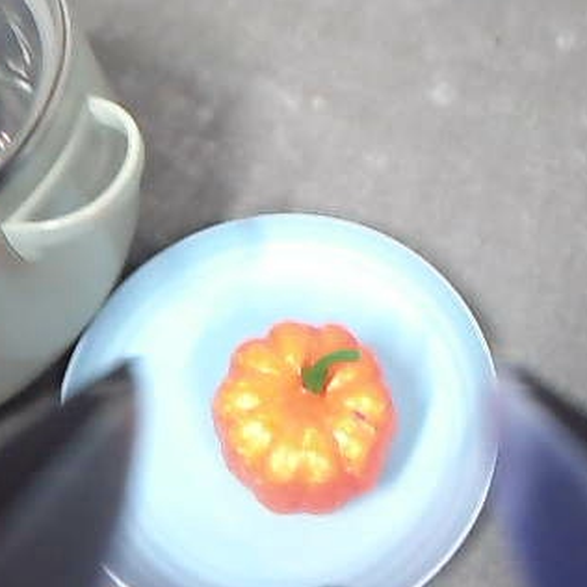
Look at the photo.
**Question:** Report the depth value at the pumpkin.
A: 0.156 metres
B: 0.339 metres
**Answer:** B

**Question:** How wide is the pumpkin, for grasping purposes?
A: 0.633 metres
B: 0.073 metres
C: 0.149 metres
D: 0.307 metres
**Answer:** B

